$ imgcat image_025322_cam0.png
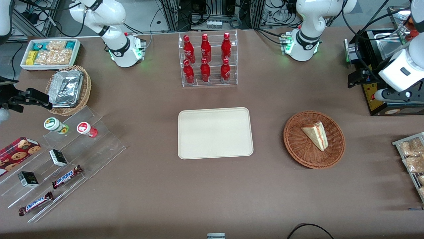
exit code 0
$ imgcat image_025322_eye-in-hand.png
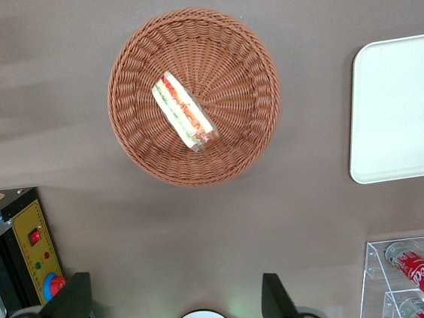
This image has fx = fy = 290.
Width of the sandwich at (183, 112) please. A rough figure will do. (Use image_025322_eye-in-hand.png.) about 51 mm
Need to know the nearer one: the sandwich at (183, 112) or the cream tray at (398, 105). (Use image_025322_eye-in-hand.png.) the sandwich
